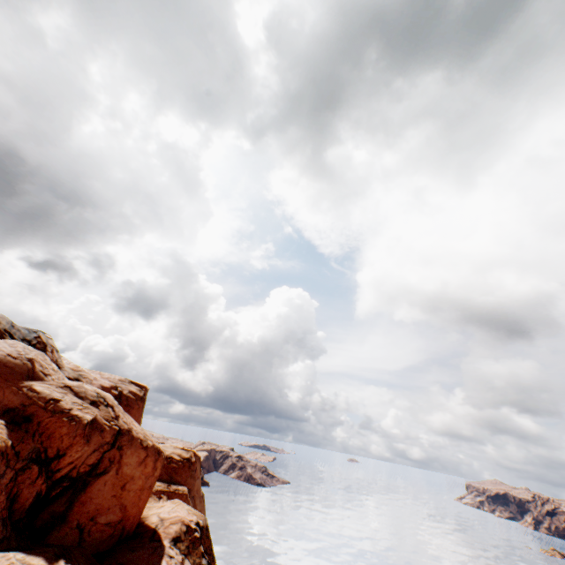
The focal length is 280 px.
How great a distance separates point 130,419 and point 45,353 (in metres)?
11.1

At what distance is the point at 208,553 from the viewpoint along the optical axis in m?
31.0

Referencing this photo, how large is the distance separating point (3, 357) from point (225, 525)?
78.8 meters

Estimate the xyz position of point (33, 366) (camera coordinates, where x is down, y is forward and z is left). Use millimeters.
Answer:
(7410, 24828, 21841)

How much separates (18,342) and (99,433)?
1136 centimetres

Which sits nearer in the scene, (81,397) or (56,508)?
(56,508)

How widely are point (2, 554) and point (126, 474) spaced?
13124 millimetres

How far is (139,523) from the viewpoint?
29.4 metres

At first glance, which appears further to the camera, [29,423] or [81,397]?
[81,397]

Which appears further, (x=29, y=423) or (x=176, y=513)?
(x=176, y=513)

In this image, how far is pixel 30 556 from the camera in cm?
1575

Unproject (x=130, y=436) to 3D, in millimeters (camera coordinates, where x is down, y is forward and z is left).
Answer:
(15575, 28562, 15397)

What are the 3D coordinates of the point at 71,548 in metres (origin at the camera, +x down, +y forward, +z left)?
(17.98, 19.08, 14.22)

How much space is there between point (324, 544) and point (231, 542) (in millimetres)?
25924

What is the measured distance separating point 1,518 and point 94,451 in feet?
23.3

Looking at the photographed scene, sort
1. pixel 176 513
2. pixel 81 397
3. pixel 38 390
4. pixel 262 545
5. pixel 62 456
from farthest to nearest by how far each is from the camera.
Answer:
pixel 262 545
pixel 176 513
pixel 81 397
pixel 38 390
pixel 62 456

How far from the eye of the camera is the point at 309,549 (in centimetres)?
6981

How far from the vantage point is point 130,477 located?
90.7 feet

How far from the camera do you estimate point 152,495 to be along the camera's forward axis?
39.5 meters

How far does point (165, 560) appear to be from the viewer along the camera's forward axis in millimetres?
24469

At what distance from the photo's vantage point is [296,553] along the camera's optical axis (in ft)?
217

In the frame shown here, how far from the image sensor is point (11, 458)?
19.0m

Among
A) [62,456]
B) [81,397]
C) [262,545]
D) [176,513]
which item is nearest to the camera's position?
[62,456]
